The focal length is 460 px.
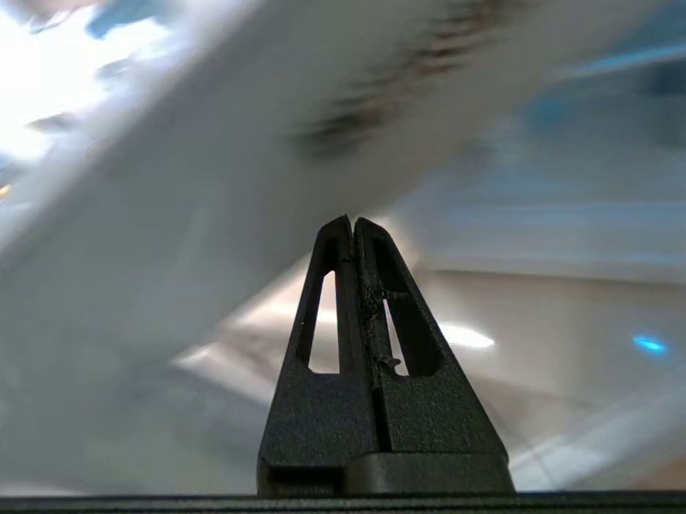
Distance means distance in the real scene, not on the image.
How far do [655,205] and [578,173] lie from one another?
81 millimetres

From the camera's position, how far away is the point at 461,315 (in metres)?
0.548

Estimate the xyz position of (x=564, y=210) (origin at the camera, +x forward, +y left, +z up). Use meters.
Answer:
(0.504, -0.232, 0.048)

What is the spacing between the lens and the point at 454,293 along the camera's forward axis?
56.4cm

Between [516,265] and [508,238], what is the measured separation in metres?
0.033

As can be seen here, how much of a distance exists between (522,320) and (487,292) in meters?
0.051

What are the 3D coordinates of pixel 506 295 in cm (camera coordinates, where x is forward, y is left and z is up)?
(52.4, -17.9, -4.2)

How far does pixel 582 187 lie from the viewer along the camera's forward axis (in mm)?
499

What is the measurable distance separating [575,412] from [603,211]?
0.649 feet

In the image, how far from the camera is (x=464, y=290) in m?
0.558

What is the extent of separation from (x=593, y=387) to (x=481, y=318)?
5.09 inches

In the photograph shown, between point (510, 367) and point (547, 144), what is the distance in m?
0.252

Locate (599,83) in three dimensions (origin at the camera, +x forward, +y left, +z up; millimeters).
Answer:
(520, -278, 188)

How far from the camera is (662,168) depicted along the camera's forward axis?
0.455 metres

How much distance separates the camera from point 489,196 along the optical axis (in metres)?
0.561

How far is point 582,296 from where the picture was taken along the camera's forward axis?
1.561 ft

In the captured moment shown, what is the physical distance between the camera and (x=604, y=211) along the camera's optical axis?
1.568 ft

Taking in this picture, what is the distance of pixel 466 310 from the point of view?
21.50 inches
